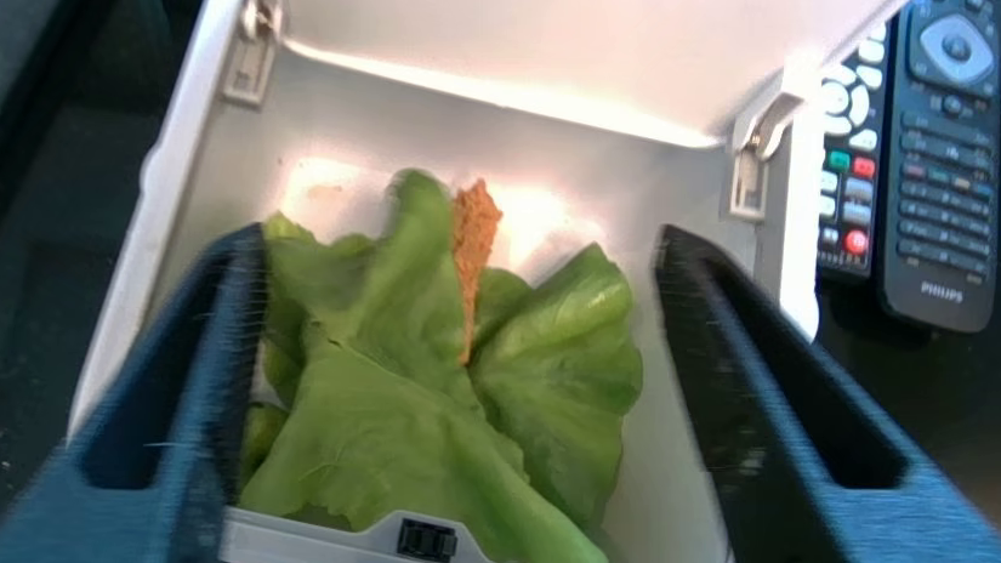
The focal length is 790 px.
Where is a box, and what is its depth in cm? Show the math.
Location: (538, 16)
Opposite edges: (185, 64), (814, 252)
Size in the image = sqrt((814 - 185)^2 + (252 - 64)^2) = 656 px
True size ≈ 15.3 cm
Depth = focal length * true size / size in the image = 790 * 15.3 / 656 = 18.4 cm
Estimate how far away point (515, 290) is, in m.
0.279
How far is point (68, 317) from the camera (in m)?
0.284
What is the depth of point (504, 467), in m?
0.212
